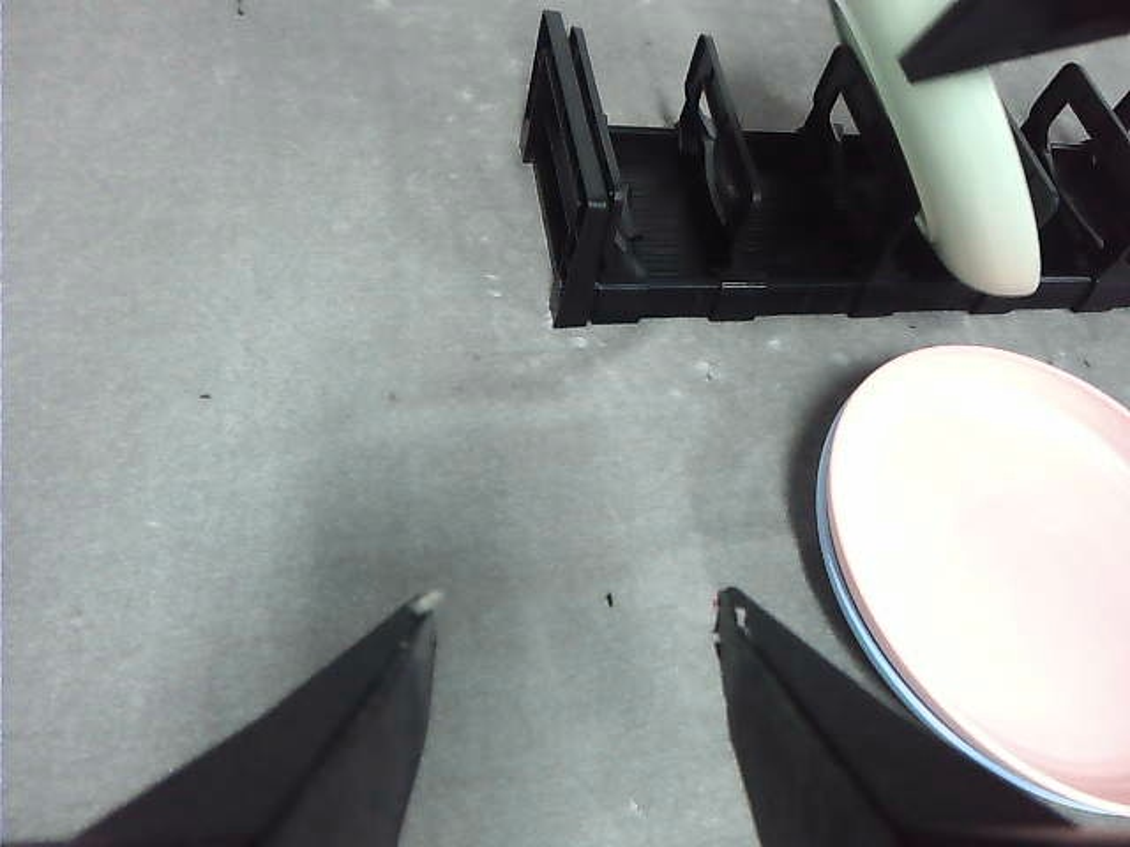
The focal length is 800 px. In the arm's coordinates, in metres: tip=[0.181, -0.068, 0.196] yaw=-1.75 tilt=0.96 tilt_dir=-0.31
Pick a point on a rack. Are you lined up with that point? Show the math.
Rack: at (708, 232)
Going straight down, the gripper lands at: (487, 805)
Offset right in the image: about 0.094 m
Offset up in the image: about 0.262 m
Image right, in the arm's axes = (cos(yaw), sin(yaw)) = (cos(-1.75), sin(-1.75)) = (-0.178, -0.984)
Image up, in the arm's axes = (-sin(yaw), cos(yaw)) = (0.984, -0.178)
Move = offset right * image right + offset up * image up = 0.094 * (-0.178, -0.984) + 0.262 * (0.984, -0.178) = (0.241, -0.139) m
Goal = tip + move = (0.181, -0.068) + (0.241, -0.139) = (0.422, -0.207) m
Length of the move = sqrt(0.241^2 + (-0.139)^2) = 0.278 m
Lined up (within 0.02 m)? 0.278 >= 0.02, so no
